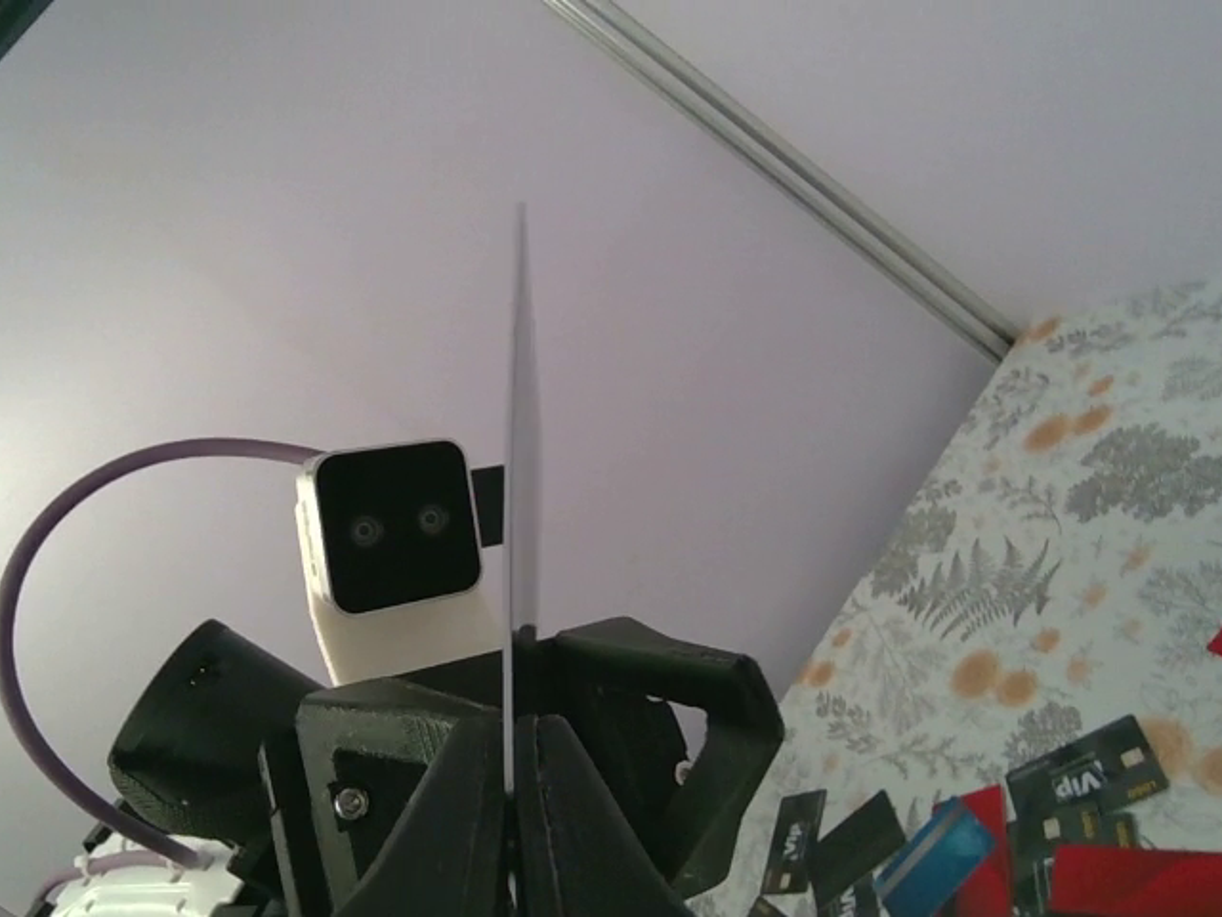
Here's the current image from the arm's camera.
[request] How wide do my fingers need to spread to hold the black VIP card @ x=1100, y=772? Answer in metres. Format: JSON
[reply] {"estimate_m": 0.039}
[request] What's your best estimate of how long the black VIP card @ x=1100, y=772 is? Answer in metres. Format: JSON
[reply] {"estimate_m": 0.084}
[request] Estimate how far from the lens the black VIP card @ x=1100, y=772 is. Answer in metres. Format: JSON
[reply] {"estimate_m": 0.469}
